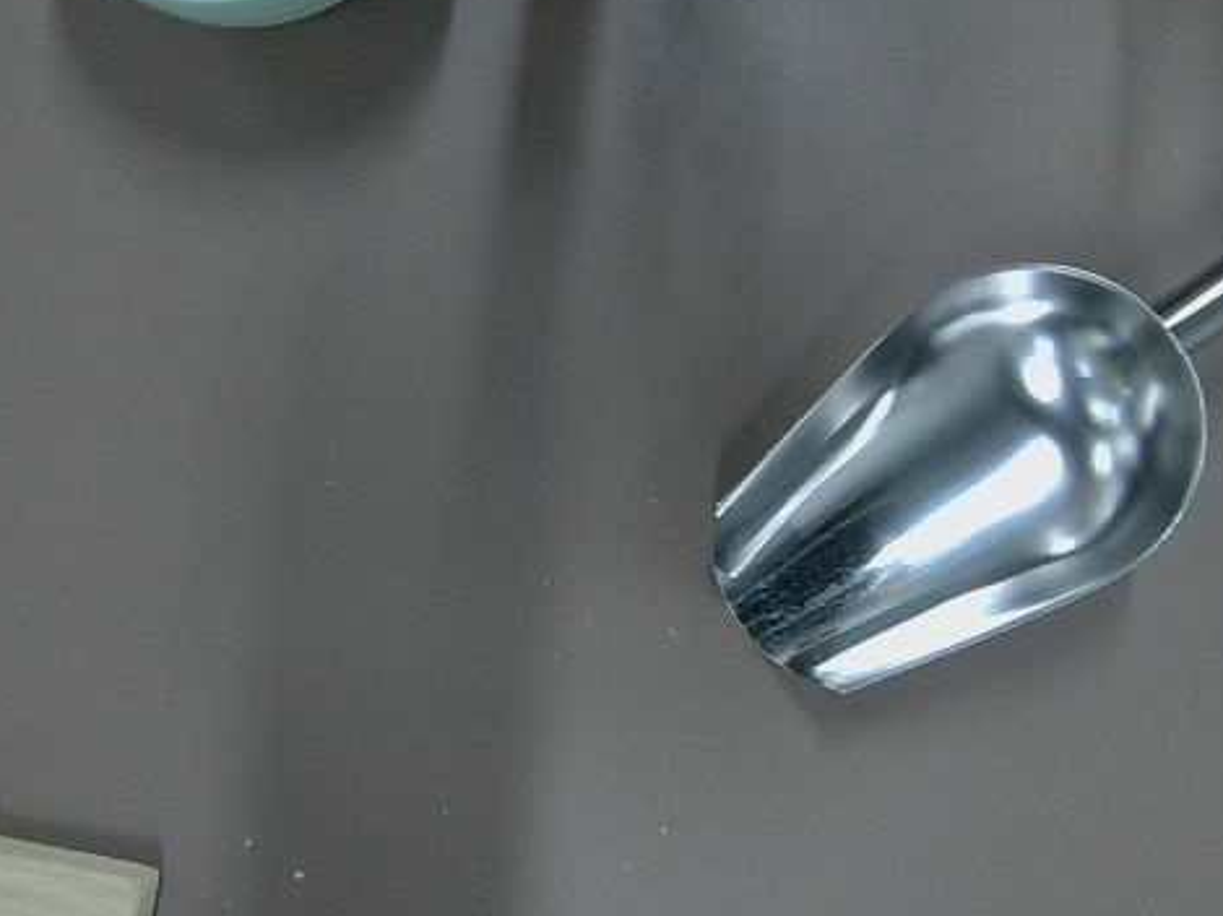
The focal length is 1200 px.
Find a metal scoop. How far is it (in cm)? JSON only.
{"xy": [1003, 454], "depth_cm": 35.9}
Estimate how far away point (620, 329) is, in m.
0.39
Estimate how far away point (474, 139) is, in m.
0.40
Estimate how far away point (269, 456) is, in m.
0.39
